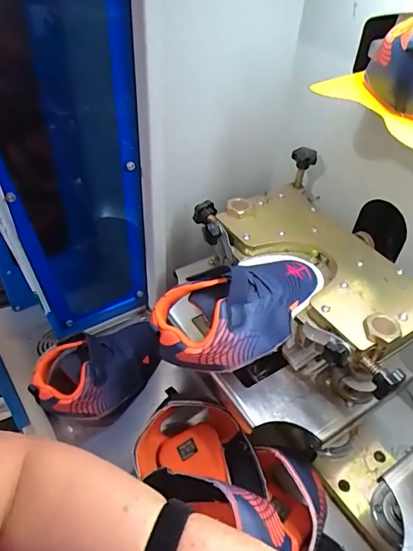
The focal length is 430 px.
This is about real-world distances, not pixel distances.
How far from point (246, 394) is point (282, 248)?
0.190 metres

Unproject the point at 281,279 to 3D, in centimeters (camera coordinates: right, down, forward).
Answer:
(8.8, 0.4, 51.0)

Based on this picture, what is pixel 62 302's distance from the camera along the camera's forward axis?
673mm

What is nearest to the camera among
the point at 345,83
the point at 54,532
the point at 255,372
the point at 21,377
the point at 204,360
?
the point at 54,532

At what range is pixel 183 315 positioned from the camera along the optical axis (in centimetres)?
57.4

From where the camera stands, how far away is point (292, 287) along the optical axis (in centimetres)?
50.9

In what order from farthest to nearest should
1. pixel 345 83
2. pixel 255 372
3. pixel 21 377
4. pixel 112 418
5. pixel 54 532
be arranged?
pixel 21 377 > pixel 112 418 > pixel 255 372 > pixel 345 83 > pixel 54 532

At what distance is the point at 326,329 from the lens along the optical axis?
0.473 meters

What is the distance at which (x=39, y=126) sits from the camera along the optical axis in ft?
2.472

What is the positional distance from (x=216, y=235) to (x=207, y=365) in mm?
189

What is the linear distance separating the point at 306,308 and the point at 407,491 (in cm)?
19.8

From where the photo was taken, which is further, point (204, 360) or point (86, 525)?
point (204, 360)

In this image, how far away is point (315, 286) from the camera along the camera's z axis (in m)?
0.523

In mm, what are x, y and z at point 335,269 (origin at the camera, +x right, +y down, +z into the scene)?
(154, -7, 520)

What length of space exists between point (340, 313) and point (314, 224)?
0.523 feet

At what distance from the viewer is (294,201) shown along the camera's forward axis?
2.047 ft

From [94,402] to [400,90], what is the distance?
51.8 centimetres

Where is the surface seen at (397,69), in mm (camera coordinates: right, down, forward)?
(164, -177, 372)

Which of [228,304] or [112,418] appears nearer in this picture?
[228,304]

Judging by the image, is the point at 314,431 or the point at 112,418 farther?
the point at 112,418

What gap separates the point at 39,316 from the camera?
0.818 m

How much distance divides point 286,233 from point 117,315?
337 millimetres

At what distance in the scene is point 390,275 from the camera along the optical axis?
0.518 metres
